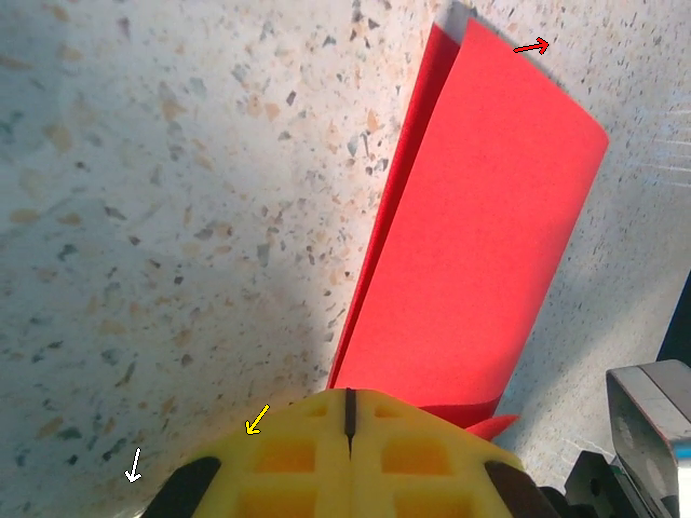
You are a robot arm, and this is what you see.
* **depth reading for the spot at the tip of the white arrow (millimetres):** 72
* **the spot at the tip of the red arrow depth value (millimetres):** 122
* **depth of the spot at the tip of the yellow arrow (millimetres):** 71
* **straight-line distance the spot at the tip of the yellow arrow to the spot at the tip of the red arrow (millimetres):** 129
